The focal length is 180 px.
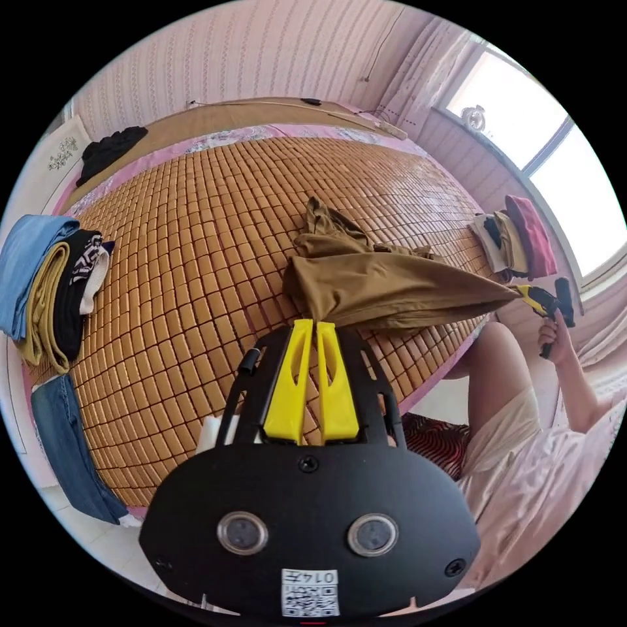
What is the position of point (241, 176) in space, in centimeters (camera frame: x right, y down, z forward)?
(-21.8, -41.5, 41.1)

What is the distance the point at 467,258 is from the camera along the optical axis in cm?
53.7

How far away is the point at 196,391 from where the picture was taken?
250 mm

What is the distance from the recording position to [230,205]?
0.369m

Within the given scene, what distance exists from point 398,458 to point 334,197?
1.831 feet

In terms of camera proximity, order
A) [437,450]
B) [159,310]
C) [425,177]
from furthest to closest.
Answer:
[425,177], [437,450], [159,310]

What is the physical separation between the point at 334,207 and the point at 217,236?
0.299 metres

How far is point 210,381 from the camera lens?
26.2 cm

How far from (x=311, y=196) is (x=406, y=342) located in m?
0.406

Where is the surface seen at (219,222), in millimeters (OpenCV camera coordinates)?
(-221, -221, 349)

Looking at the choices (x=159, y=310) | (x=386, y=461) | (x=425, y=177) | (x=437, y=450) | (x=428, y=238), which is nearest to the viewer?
(x=386, y=461)

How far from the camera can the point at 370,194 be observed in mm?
494

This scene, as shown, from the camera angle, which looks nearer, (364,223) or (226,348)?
(226,348)

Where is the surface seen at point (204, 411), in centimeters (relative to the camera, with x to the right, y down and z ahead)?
(-18.2, 14.7, 24.4)

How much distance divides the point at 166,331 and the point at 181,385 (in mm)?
98

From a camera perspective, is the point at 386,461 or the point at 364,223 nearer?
the point at 386,461

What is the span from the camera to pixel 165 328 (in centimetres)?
26.4

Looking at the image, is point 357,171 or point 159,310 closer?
point 159,310

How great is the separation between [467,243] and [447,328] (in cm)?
49.9

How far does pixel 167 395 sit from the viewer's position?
235 millimetres

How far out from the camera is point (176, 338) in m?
0.265

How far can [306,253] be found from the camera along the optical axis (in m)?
0.353

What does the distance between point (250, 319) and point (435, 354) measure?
0.400 metres
